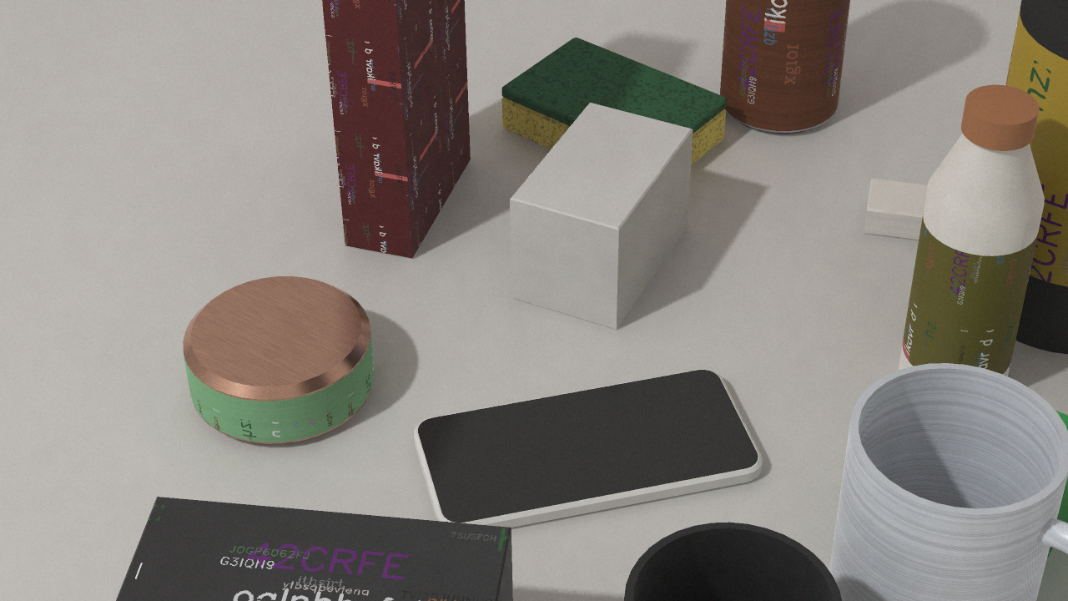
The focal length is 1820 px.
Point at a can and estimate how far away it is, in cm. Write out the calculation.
Location: (279, 360)
Edges: (186, 372), (371, 347)
Apparent span = sqrt((371 - 186)^2 + (372 - 347)^2) = 187 px
Actual span ≈ 8.2 cm
Depth = focal length * actual span / apparent span = 1820 * 8.2 / 187 = 79.8 cm
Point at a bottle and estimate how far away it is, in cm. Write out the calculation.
Location: (977, 238)
Edges: (922, 222), (1035, 241)
Apparent span = sqrt((1035 - 922)^2 + (241 - 222)^2) = 115 px
Actual span ≈ 4.8 cm
Depth = focal length * actual span / apparent span = 1820 * 4.8 / 115 = 76.0 cm
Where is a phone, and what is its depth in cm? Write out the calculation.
Location: (586, 451)
Edges: (425, 480), (745, 423)
Apparent span = sqrt((745 - 425)^2 + (480 - 423)^2) = 325 px
Actual span ≈ 14.5 cm
Depth = focal length * actual span / apparent span = 1820 * 14.5 / 325 = 81.2 cm
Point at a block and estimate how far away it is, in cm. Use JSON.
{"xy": [895, 209], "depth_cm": 92.3}
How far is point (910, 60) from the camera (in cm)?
106.2
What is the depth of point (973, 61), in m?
1.060
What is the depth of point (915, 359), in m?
0.830
